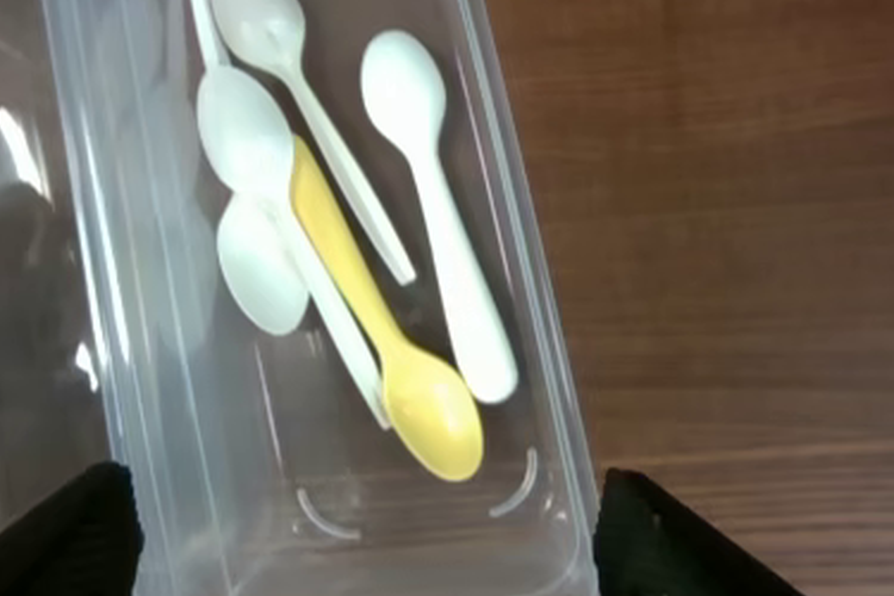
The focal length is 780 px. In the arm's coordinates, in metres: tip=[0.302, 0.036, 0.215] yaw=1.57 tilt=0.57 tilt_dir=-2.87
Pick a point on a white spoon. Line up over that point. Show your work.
White spoon: pixel (401, 82)
Going straight down, the gripper lands at: (459, 370)
Error right in the picture ~ -0.022 m
Error up in the picture ~ 0.115 m
Picture right, in the arm's axes = (cos(yaw), sin(yaw)) = (cos(1.57), sin(1.57)) = (0.001, 1.000)
Picture up, in the arm's axes = (-sin(yaw), cos(yaw)) = (-1.000, 0.001)
Move = error right * picture right + error up * picture up = -0.022 * (0.001, 1.000) + 0.115 * (-1.000, 0.001) = (-0.115, -0.022) m
Target = tip + move = (0.302, 0.036) + (-0.115, -0.022) = (0.187, 0.014) m
Length of the move = sqrt((-0.115)**2 + (-0.022)**2) = 0.117 m
Lined up already (within 0.02 m)? 0.117 >= 0.02, so no
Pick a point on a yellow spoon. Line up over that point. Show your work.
Yellow spoon: pixel (427, 399)
Going straight down, the gripper lands at: (459, 370)
Error right in the picture ~ -0.012 m
Error up in the picture ~ -0.011 m
Picture right, in the arm's axes = (cos(yaw), sin(yaw)) = (cos(1.57), sin(1.57)) = (0.001, 1.000)
Picture up, in the arm's axes = (-sin(yaw), cos(yaw)) = (-1.000, 0.001)
Move = error right * picture right + error up * picture up = -0.012 * (0.001, 1.000) + (-0.011) * (-1.000, 0.001) = (0.011, -0.012) m
Target = tip + move = (0.302, 0.036) + (0.011, -0.012) = (0.313, 0.024) m
Length of the move = sqrt(0.011**2 + (-0.012)**2) = 0.016 m
Lined up already (within 0.02 m)? 0.016 < 0.02, so yes
